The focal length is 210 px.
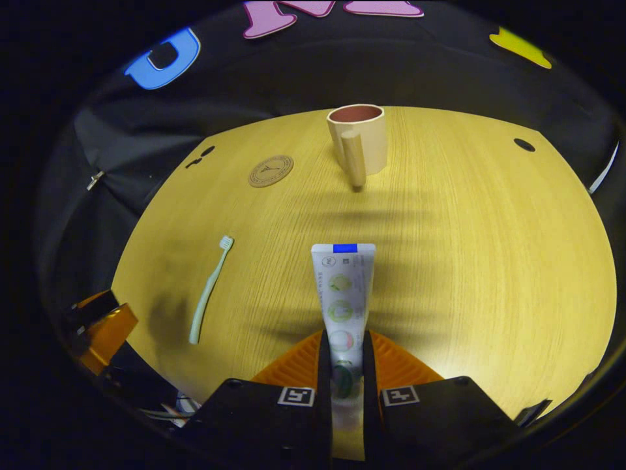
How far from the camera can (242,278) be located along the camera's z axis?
0.258 meters

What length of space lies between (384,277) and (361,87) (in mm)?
485

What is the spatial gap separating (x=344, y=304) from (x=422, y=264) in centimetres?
12.8

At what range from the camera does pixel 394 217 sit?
239mm

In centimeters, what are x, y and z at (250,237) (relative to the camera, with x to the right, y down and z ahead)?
(-9.1, 0.3, 29.2)

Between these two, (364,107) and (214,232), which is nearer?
(364,107)

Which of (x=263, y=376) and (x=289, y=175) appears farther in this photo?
(x=289, y=175)

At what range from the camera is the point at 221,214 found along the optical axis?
0.344 metres

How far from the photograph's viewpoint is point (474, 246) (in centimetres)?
18.6

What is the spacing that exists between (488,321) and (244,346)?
0.272 meters

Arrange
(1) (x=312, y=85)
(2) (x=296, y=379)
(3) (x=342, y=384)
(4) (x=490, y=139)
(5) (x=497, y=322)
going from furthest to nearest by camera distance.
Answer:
(1) (x=312, y=85), (4) (x=490, y=139), (5) (x=497, y=322), (3) (x=342, y=384), (2) (x=296, y=379)

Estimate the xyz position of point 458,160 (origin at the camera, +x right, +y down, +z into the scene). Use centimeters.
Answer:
(22.9, -14.2, 25.9)

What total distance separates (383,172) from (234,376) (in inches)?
14.79

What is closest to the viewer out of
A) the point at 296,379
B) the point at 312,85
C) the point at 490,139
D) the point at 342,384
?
the point at 296,379

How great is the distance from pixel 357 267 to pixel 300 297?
129 mm

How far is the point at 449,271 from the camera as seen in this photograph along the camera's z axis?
18.2cm

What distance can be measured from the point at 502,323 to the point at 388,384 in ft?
0.571

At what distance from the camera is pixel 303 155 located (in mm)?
366

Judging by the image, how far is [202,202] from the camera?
390 mm

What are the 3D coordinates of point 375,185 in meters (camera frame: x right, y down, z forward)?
(0.085, -0.080, 0.276)

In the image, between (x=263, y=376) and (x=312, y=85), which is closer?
(x=263, y=376)

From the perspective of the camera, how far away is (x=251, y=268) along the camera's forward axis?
0.859 ft

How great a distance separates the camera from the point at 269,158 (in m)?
0.396
